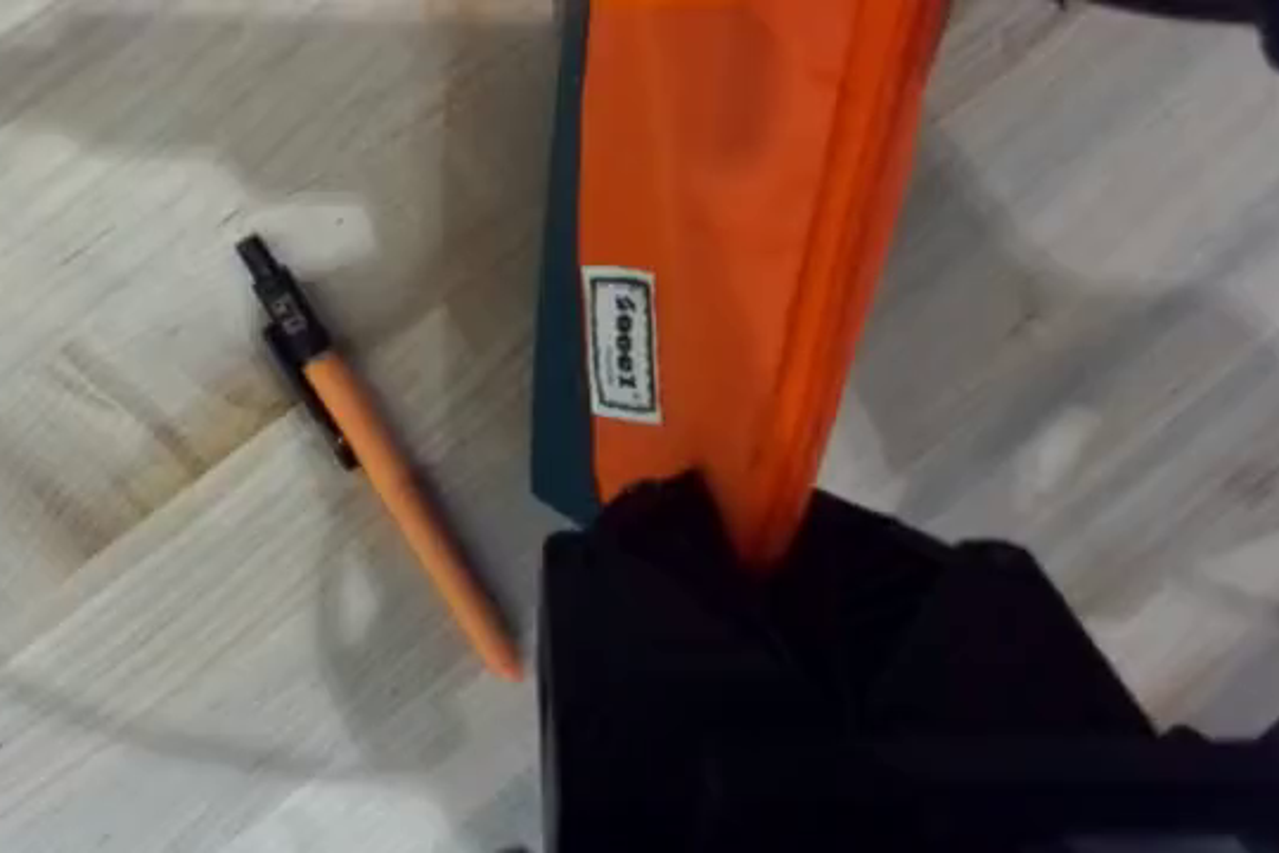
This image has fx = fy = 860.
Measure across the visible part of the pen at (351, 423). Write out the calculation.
Real span ≈ 14.5 cm
Edges: (239, 245), (511, 678)
Span in the image = sqrt((511 - 239)^2 + (678 - 245)^2) = 511 px
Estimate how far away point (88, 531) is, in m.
0.223
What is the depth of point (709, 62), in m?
0.169
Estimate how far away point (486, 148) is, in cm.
22.7
